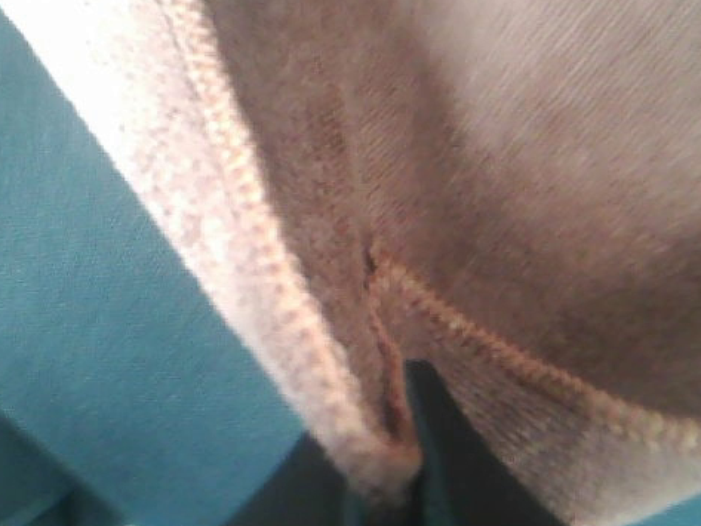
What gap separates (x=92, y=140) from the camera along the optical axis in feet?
0.843

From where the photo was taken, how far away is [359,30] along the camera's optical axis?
0.199 metres

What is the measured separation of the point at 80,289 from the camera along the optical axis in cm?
28.5

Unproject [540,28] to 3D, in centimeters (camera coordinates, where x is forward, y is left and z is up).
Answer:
(18.9, -4.9, 6.1)

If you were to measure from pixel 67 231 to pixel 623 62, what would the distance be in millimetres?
199

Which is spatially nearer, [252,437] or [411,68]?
[411,68]

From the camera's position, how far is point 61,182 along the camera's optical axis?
26.9cm

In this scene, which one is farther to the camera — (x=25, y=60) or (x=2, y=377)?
(x=2, y=377)

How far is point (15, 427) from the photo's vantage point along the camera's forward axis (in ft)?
1.098

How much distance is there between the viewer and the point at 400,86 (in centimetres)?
20.3

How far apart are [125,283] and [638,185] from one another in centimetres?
18.1

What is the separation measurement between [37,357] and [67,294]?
37mm

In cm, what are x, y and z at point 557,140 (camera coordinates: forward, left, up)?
(19.5, -5.6, 3.3)

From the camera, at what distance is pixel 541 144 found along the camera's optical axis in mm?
197

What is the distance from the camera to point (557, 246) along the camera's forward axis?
202 millimetres

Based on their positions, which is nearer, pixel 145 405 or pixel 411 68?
pixel 411 68

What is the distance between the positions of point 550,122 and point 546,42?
2.1cm

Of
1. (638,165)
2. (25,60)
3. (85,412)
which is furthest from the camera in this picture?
(85,412)

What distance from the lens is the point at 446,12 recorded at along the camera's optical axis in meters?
0.197

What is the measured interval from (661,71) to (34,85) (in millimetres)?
200

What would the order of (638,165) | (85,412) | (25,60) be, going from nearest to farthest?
(638,165) → (25,60) → (85,412)

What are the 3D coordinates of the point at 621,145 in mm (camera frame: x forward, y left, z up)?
(191, -71, 31)

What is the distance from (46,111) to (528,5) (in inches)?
6.58
